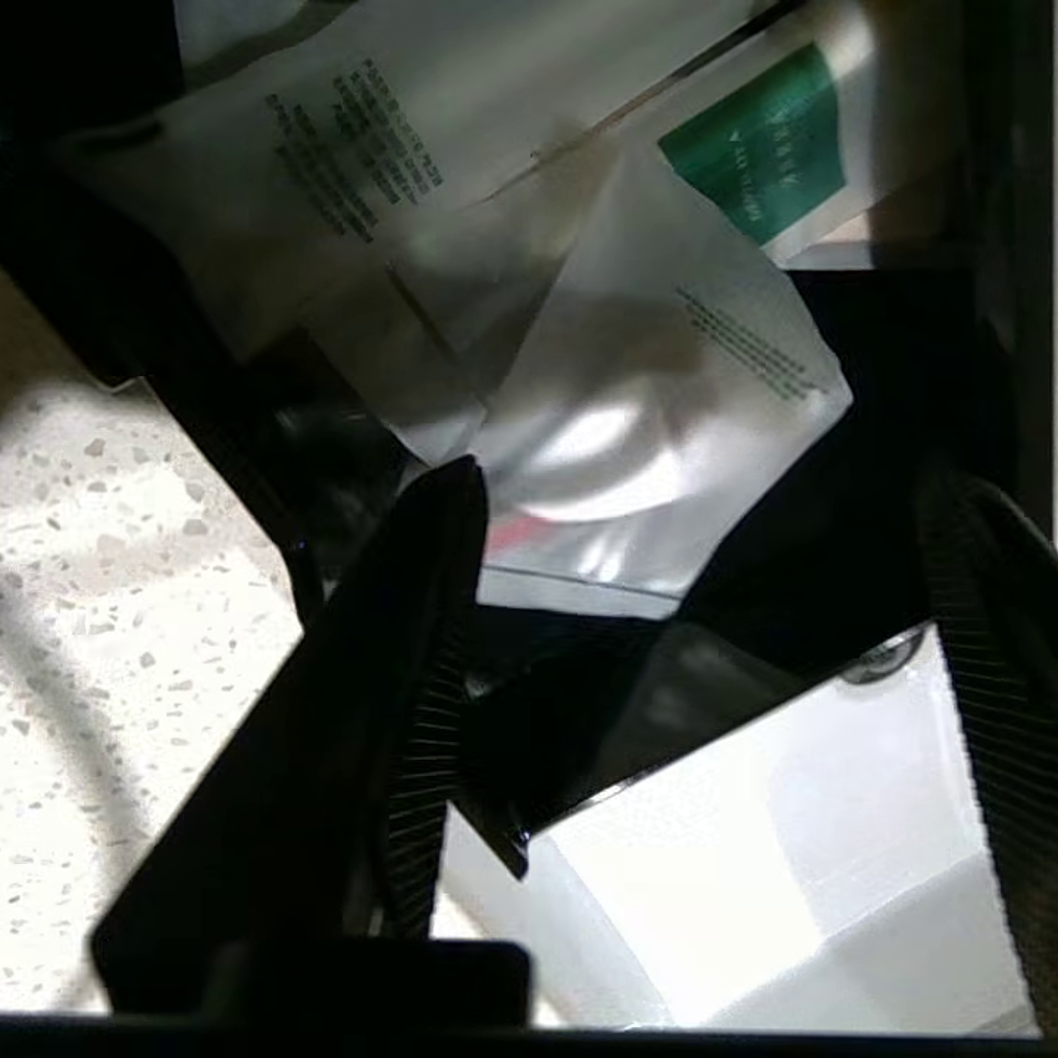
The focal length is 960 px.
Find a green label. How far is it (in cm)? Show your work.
Location: (751, 152)
Opposite edges: (706, 194), (837, 110)
Apparent span = √((837 - 706)² + (194 - 110)²) = 156 px
Actual span ≈ 2.4 cm
Depth = focal length · actual span / apparent span = 960 · 2.4 / 156 = 14.8 cm
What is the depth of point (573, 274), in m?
0.150
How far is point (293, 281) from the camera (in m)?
0.139
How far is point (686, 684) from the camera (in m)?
0.207
